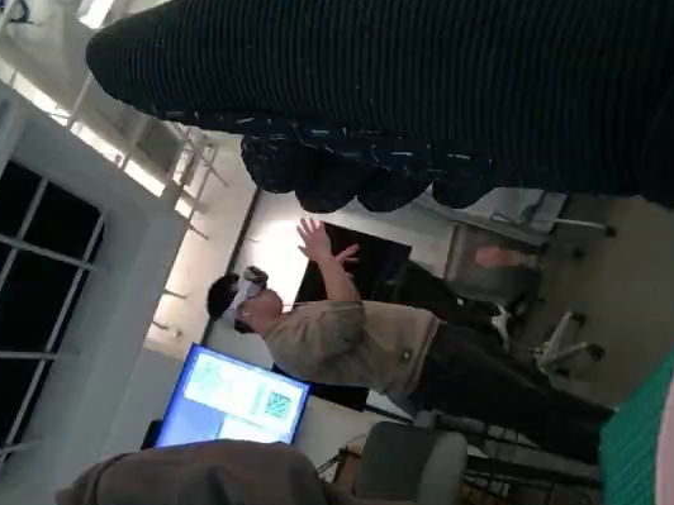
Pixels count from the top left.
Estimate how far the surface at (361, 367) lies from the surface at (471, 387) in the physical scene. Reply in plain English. Measured point to point, the surface at (471, 387) and the surface at (361, 367) are 0.35 m apart.
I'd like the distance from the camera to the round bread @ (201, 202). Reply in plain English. I don't see any round bread in this image.
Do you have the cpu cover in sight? No.
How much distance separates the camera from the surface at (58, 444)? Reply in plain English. Relative to the camera, the surface at (58, 444) sits at a depth of 3.10 m.
